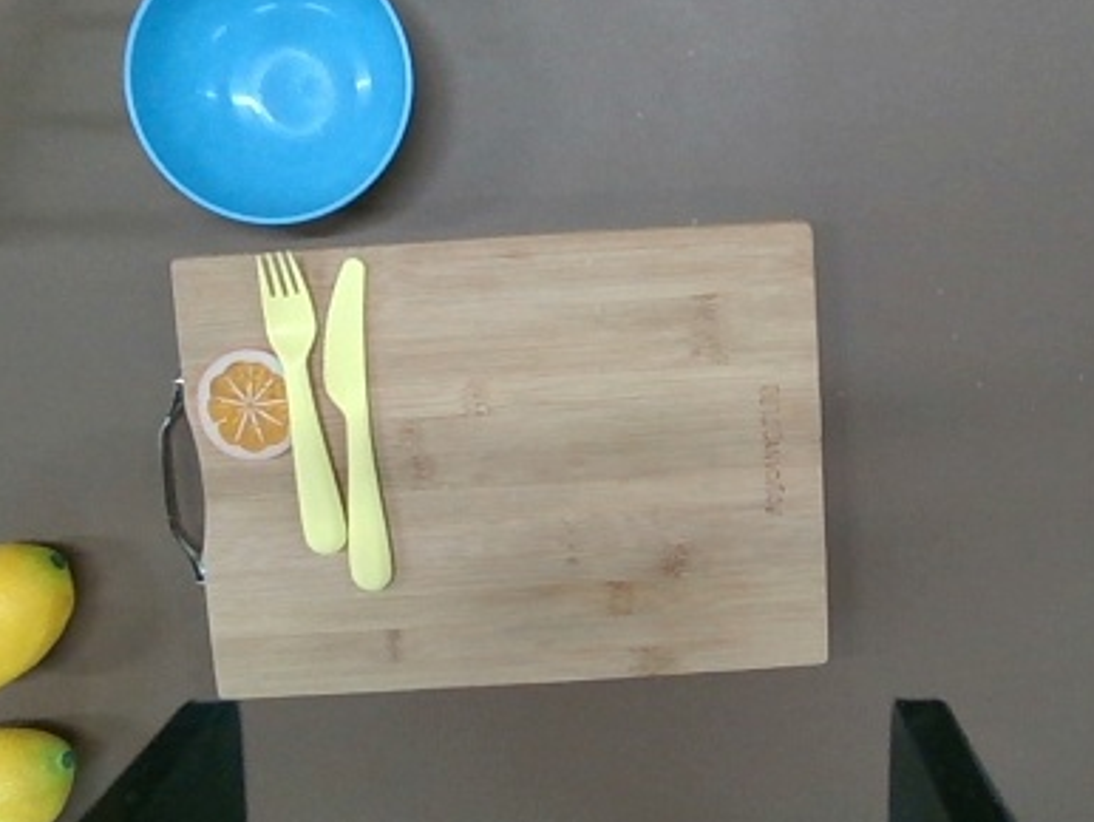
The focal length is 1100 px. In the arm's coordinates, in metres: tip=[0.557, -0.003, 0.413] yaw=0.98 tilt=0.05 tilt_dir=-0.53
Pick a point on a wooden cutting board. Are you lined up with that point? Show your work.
Wooden cutting board: pixel (593, 398)
Going straight down, the gripper lands at: (616, 320)
Gap right in the picture ≈ -0.012 m
Gap up in the picture ≈ -0.039 m
Picture right, in the arm's axes = (cos(yaw), sin(yaw)) = (cos(0.98), sin(0.98)) = (0.557, 0.830)
Picture up, in the arm's axes = (-sin(yaw), cos(yaw)) = (-0.830, 0.557)
Move = gap right · picture right + gap up · picture up = -0.012 · (0.557, 0.830) + (-0.039) · (-0.830, 0.557) = (0.026, -0.032) m
Goal = tip + move = (0.557, -0.003) + (0.026, -0.032) = (0.583, -0.035) m
Length of the move = √(0.026² + (-0.032)²) = 0.041 m
Lined up (within 0.02 m)? 0.041 ≥ 0.02, so no
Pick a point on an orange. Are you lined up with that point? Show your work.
Orange: pixel (242, 409)
Going straight down, the gripper lands at: (616, 320)
Gap right in the picture ≈ -0.194 m
Gap up in the picture ≈ -0.042 m
Picture right, in the arm's axes = (cos(yaw), sin(yaw)) = (cos(0.98), sin(0.98)) = (0.557, 0.830)
Picture up, in the arm's axes = (-sin(yaw), cos(yaw)) = (-0.830, 0.557)
Move = gap right · picture right + gap up · picture up = -0.194 · (0.557, 0.830) + (-0.042) · (-0.830, 0.557) = (-0.073, -0.184) m
Goal = tip + move = (0.557, -0.003) + (-0.073, -0.184) = (0.484, -0.187) m
Length of the move = √((-0.073)² + (-0.184)²) = 0.198 m
Lined up (within 0.02 m)? 0.198 ≥ 0.02, so no
